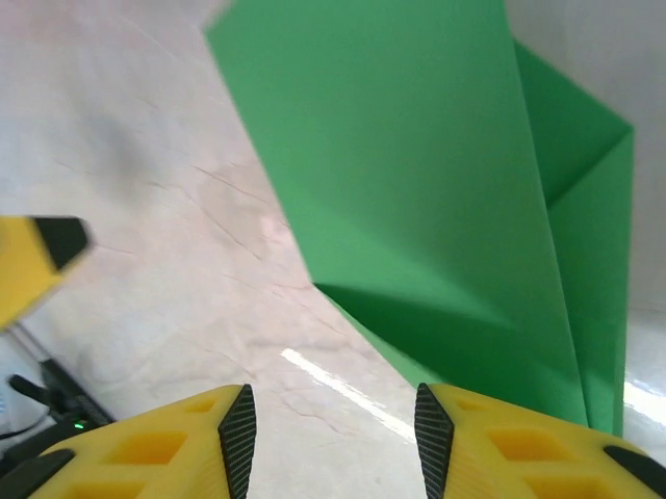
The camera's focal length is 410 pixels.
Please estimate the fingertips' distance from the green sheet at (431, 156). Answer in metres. ~0.066 m.
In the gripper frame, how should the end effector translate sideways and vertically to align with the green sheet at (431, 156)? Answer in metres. Right by 0.025 m and up by 0.048 m.
